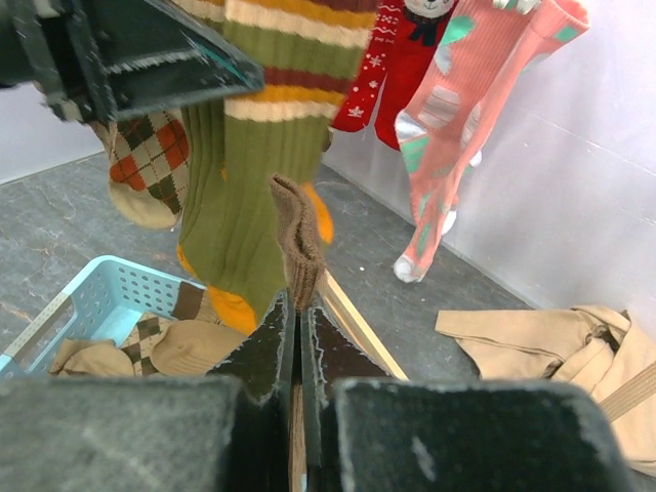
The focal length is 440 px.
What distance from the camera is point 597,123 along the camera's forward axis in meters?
0.549

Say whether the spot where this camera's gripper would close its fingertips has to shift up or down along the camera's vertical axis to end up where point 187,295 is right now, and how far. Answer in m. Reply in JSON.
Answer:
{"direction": "down", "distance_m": 0.038}

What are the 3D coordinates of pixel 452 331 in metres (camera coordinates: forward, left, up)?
(0.601, -0.166, -0.115)

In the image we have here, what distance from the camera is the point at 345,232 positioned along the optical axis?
0.716m

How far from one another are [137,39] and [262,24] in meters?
0.063

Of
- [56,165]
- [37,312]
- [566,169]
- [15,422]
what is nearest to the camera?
[15,422]

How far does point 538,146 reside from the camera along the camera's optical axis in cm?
60.4

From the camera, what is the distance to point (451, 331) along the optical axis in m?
0.601

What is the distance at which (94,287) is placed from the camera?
0.481m

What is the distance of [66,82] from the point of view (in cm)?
20.2

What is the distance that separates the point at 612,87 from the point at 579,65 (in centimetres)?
4.5

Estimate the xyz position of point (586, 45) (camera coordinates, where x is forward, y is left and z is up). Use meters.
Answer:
(0.525, -0.298, 0.231)

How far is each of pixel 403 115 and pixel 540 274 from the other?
1.033 ft

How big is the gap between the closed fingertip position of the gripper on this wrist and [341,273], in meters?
0.503

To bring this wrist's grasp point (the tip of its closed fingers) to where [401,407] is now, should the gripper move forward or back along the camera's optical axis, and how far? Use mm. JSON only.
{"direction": "back", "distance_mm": 117}

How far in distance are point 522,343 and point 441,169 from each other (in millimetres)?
249

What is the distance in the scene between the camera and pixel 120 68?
0.215 metres

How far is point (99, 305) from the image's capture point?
1.641 feet

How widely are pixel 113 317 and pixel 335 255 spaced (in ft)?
1.047

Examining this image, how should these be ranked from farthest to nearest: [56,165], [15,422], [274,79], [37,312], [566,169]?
[56,165]
[566,169]
[37,312]
[274,79]
[15,422]

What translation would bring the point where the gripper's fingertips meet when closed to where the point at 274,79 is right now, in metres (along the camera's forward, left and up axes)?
(0.093, 0.020, 0.109)

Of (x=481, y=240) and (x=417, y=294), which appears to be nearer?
(x=417, y=294)

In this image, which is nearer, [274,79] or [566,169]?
[274,79]

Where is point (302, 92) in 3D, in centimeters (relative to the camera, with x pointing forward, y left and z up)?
(25.3, 1.5, 8.7)

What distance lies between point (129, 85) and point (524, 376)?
53.1 cm

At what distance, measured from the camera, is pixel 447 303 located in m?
0.647
